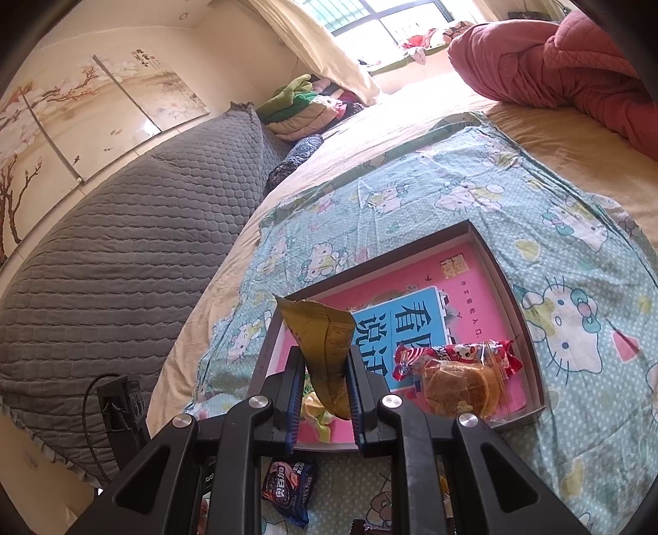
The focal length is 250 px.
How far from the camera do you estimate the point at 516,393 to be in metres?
0.136

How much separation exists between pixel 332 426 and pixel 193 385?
35.0 cm

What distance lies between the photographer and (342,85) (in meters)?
1.751

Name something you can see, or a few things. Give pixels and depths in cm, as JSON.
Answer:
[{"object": "tray", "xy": [497, 273], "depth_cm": 20.0}, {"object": "yellow packet", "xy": [326, 350], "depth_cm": 10.7}]

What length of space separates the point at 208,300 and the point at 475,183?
0.673m

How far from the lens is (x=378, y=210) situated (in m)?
0.448

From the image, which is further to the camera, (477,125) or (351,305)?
(477,125)

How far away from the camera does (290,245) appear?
0.578 m

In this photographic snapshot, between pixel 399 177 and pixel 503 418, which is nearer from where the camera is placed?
pixel 503 418

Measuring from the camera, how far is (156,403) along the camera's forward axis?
46.2 cm

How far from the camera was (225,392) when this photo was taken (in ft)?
1.232

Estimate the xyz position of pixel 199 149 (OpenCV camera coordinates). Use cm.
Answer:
(-61.2, -67.1, 97.7)

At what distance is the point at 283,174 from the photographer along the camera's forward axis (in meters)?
1.146

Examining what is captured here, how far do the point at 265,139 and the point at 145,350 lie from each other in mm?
1452

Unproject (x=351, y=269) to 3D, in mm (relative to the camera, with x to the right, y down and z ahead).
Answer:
(34, -25, 338)

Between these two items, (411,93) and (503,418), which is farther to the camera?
(411,93)

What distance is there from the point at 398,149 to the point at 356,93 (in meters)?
1.818

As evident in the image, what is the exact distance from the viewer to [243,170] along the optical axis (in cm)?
114.0
